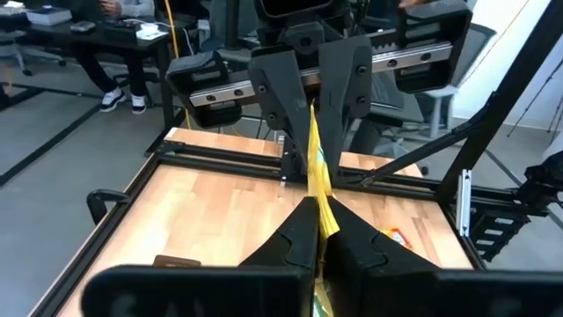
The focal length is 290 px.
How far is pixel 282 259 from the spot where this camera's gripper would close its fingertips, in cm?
5.0

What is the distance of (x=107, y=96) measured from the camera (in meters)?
2.482

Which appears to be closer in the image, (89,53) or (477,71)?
(89,53)

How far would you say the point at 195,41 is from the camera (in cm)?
244.0

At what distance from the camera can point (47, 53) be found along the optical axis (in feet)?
9.793

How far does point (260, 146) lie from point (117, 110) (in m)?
2.217

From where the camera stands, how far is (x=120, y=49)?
1887 millimetres

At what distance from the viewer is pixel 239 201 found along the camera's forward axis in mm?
642

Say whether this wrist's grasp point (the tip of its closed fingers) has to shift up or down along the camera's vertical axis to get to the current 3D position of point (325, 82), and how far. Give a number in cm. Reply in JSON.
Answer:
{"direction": "up", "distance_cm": 6.5}

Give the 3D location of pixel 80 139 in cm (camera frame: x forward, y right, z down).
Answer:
(208.2, -150.0, -16.1)

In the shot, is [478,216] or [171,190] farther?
[478,216]

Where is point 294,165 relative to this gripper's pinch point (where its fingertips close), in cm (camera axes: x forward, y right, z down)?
(60.2, 1.6, -0.8)

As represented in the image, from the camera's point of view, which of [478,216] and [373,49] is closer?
[373,49]

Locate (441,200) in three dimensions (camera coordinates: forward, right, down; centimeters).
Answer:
(72.7, 40.4, 10.0)

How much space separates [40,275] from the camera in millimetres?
1259

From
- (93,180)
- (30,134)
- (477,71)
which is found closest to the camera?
(93,180)

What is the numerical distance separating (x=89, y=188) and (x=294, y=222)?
2.011 meters

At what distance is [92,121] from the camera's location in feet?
7.531

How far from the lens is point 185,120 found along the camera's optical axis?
242.4 centimetres

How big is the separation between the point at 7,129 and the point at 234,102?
270.6 centimetres

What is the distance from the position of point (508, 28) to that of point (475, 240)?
9.475ft

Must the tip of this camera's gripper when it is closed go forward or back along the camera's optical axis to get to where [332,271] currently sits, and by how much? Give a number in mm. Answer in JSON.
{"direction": "back", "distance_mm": 35}

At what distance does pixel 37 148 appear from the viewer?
6.351ft

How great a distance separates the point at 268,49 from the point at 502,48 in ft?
11.642

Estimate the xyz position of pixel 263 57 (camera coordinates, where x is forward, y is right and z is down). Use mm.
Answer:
(171, -12, -62)

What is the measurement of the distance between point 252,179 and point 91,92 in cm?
271.5

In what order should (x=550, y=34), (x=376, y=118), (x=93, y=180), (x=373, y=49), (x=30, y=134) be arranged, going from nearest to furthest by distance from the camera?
(x=373, y=49), (x=550, y=34), (x=376, y=118), (x=93, y=180), (x=30, y=134)
